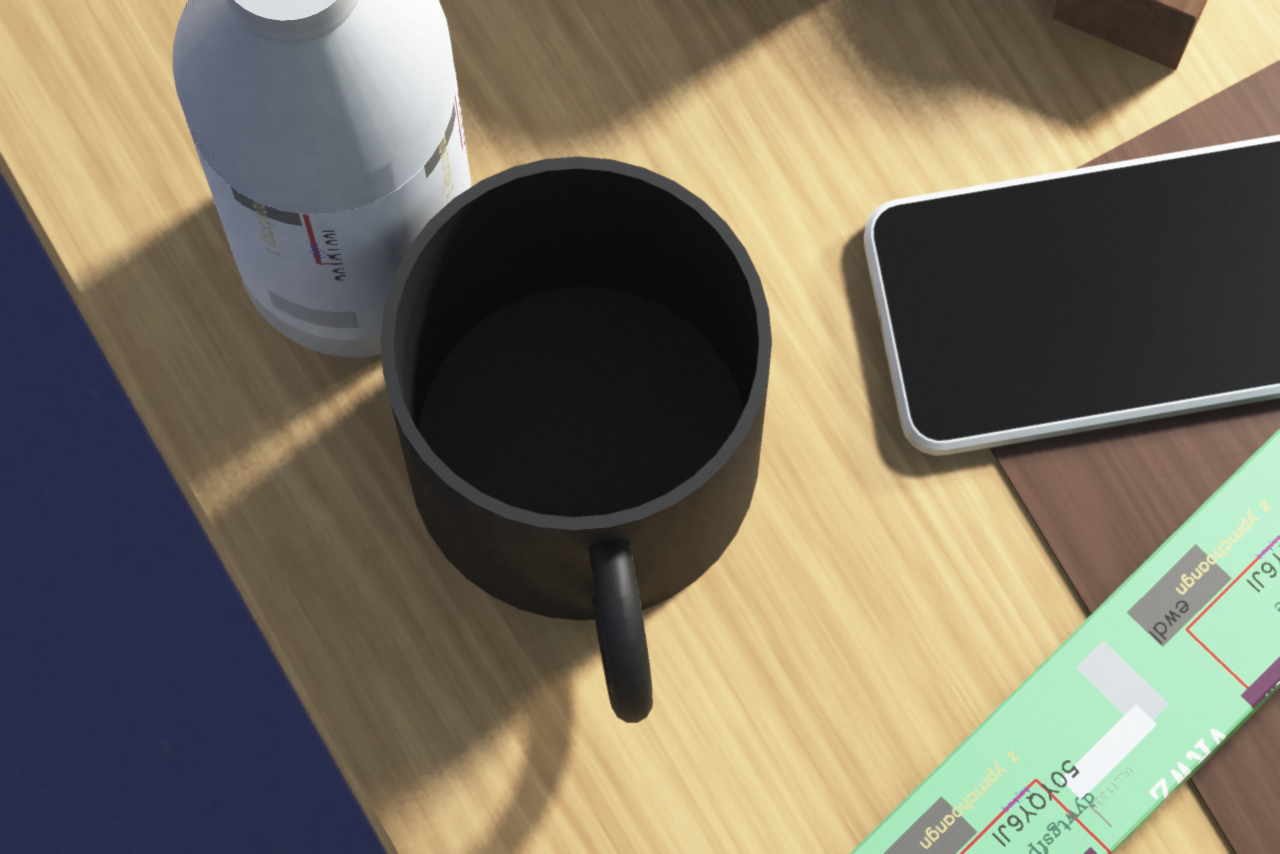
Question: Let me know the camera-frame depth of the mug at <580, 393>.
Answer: Roughly 90.1 centimeters

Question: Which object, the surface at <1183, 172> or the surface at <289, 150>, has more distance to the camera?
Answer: The surface at <1183, 172>

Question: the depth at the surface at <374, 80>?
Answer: Roughly 77.0 centimeters

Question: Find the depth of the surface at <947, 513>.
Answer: Roughly 89.6 centimeters

